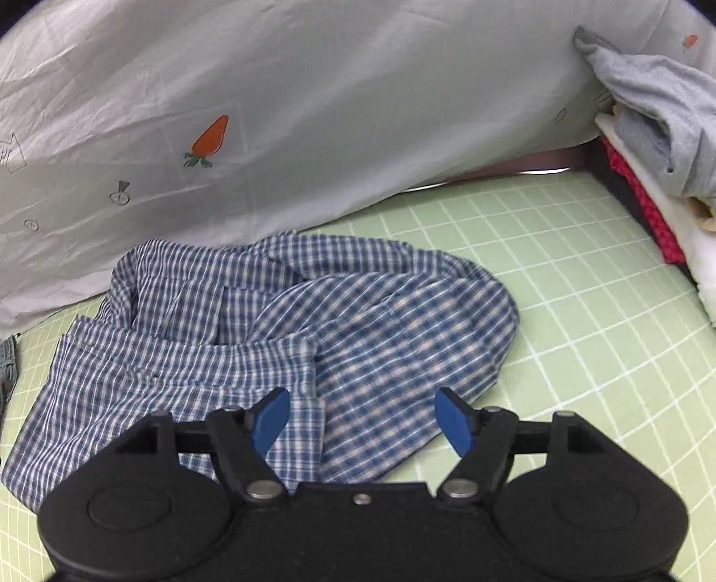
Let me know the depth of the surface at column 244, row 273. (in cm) The distance from the camera to the surface at column 244, row 273 comes out to 28.9 cm.
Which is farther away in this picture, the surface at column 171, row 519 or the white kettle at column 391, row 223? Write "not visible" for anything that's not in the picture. not visible
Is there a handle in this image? No
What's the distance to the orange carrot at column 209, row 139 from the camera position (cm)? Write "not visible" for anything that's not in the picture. The orange carrot at column 209, row 139 has a depth from the camera of 28.2 cm.
